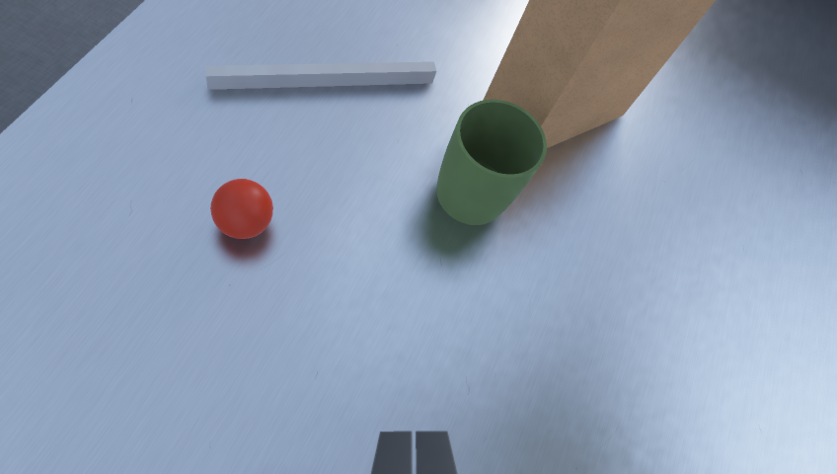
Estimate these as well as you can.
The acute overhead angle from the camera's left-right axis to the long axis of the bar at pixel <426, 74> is 12 degrees.
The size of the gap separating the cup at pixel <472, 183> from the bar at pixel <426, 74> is 7.8 cm.
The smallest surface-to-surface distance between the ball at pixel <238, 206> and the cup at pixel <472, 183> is 12.0 cm.
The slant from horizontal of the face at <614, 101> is 90 degrees.
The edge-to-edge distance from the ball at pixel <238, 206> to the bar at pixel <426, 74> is 9.6 cm.
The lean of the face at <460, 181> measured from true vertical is 1 degree.
